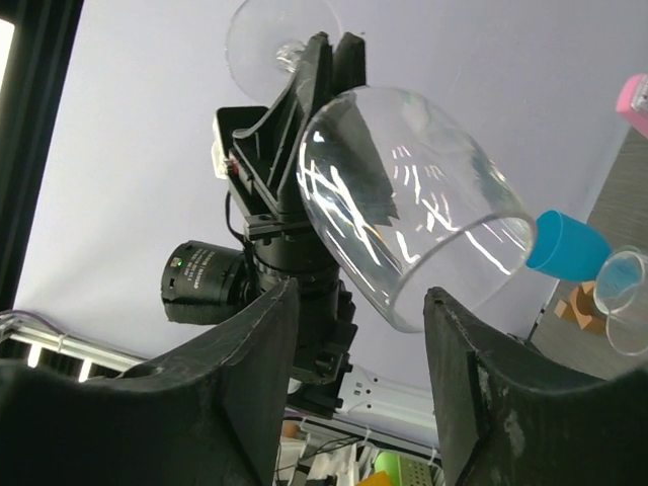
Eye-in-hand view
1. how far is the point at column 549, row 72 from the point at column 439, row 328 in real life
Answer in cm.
80.8 cm.
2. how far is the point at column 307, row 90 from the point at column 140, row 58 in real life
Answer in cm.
68.0 cm.
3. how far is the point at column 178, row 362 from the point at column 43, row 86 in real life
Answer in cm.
244.6 cm.
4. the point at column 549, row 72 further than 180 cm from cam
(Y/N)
N.
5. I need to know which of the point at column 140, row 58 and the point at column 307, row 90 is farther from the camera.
The point at column 140, row 58.
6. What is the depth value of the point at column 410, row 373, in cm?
86.8 cm.
